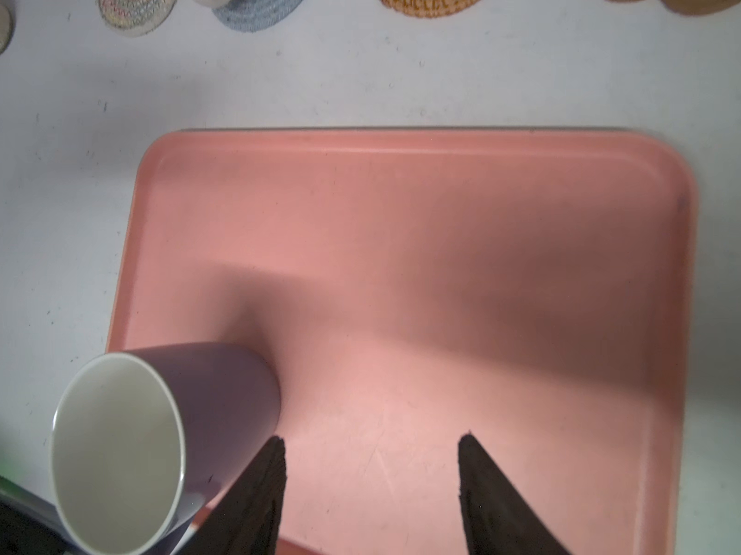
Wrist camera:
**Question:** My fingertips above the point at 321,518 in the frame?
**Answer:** yes

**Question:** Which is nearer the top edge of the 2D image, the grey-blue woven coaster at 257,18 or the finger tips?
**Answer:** the grey-blue woven coaster at 257,18

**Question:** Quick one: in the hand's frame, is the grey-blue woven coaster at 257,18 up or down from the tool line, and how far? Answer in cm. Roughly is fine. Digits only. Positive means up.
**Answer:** 15

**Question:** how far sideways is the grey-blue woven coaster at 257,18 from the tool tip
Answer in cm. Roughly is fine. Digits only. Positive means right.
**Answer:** -10

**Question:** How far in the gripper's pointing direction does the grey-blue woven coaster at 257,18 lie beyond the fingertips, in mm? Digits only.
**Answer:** 253

